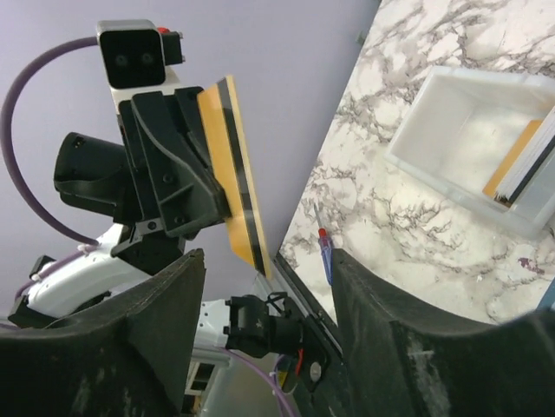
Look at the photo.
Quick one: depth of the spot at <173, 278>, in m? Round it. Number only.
0.11
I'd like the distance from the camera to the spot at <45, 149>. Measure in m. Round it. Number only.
0.64
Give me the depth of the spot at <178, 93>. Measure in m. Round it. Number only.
0.23
